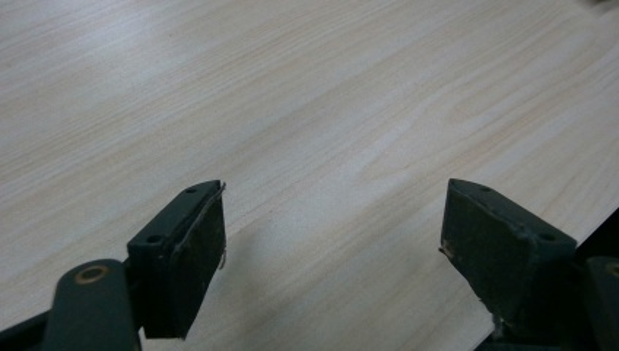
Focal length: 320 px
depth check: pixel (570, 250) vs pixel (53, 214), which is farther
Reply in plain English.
As for pixel (570, 250) and pixel (53, 214), the farther away is pixel (53, 214).
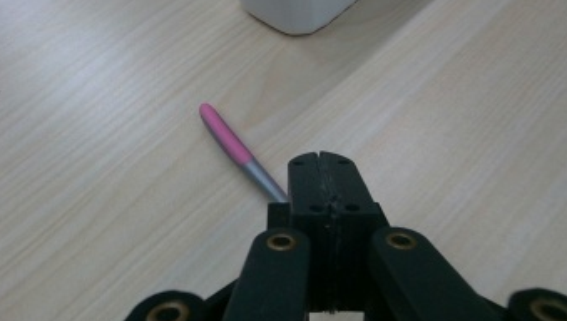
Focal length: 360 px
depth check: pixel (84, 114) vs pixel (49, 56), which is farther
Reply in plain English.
As for pixel (84, 114) and pixel (49, 56), the farther away is pixel (49, 56).
